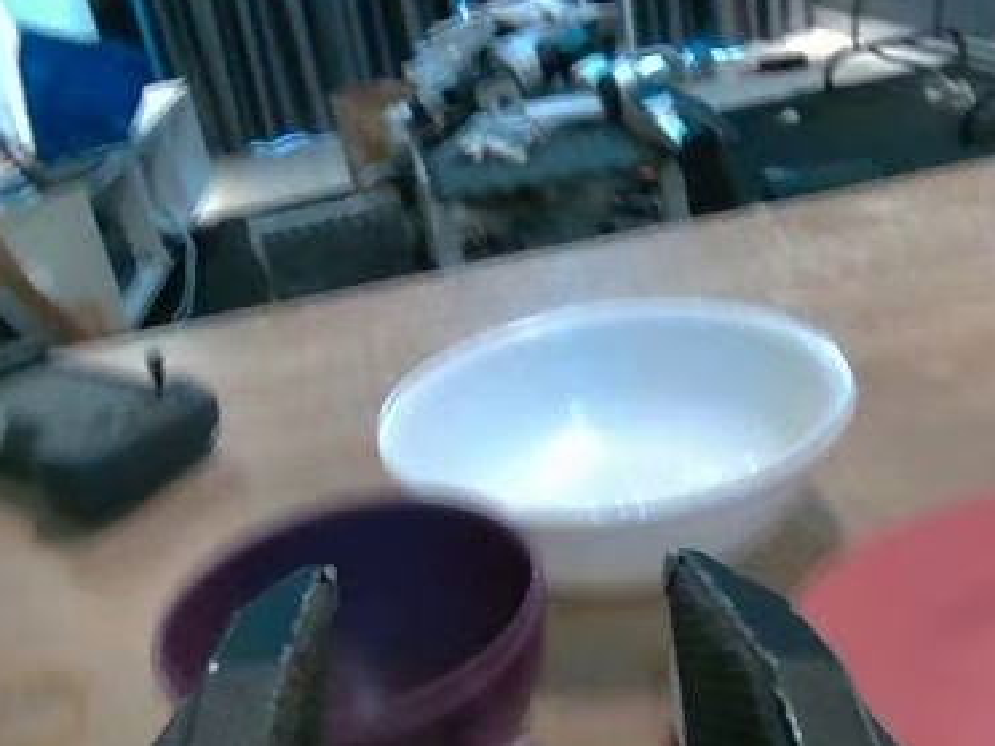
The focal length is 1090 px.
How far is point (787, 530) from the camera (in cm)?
35.1
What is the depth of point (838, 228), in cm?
61.7
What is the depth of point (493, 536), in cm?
27.8
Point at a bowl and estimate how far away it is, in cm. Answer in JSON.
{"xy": [635, 431], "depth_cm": 41.4}
